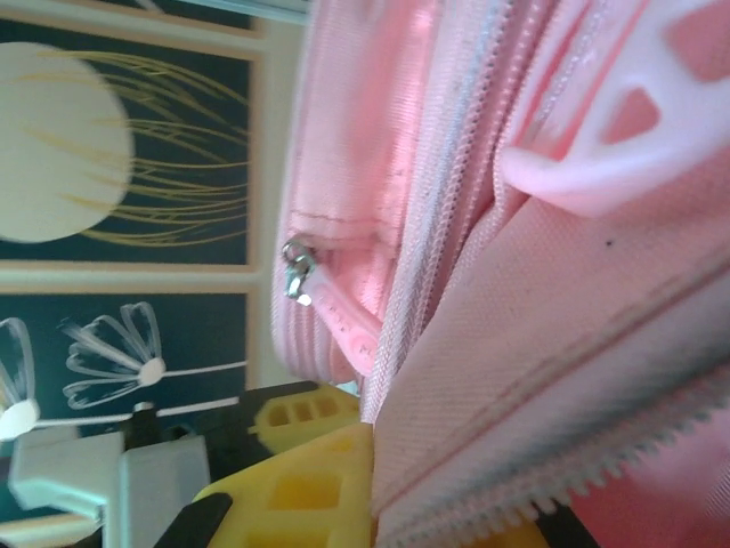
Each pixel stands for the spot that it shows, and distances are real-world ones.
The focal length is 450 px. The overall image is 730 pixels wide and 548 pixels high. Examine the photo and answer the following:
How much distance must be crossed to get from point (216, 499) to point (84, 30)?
0.735 metres

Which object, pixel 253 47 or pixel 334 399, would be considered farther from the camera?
pixel 253 47

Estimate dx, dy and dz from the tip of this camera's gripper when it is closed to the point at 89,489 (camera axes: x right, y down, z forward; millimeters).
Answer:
(-79, 24, 31)

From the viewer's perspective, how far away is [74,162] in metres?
0.600

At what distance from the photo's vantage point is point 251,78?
2.204 ft

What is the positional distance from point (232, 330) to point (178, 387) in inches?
4.38

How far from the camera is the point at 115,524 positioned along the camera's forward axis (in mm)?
119

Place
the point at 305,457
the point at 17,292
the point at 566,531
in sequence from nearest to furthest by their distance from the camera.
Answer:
1. the point at 566,531
2. the point at 305,457
3. the point at 17,292

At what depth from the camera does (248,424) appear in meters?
0.201

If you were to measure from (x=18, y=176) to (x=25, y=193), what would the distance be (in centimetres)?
2.3

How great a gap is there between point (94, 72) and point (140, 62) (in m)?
0.061

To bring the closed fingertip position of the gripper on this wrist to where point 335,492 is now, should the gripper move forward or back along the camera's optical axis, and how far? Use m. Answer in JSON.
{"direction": "back", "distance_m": 0.024}

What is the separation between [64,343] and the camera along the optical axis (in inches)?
23.71

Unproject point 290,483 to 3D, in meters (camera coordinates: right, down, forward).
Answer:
(-0.012, 0.032, 0.070)

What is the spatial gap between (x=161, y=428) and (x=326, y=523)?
104 millimetres

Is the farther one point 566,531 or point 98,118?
point 98,118

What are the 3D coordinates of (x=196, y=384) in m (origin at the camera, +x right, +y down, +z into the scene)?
(-0.248, 0.155, 0.663)

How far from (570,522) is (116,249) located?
67.9 cm

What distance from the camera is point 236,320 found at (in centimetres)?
67.5

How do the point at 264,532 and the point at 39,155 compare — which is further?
the point at 39,155

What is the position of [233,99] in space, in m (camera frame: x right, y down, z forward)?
(-0.195, -0.265, 0.664)

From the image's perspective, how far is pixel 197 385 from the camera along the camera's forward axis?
66.3 cm

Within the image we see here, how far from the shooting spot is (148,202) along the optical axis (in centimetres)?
63.2

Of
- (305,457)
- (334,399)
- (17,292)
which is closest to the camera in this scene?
(305,457)

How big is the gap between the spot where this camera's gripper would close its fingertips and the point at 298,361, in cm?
13.0

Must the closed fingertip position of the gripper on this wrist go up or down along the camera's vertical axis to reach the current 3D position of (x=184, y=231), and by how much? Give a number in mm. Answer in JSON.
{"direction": "up", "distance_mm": 103}

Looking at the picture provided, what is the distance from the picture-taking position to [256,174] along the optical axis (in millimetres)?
678
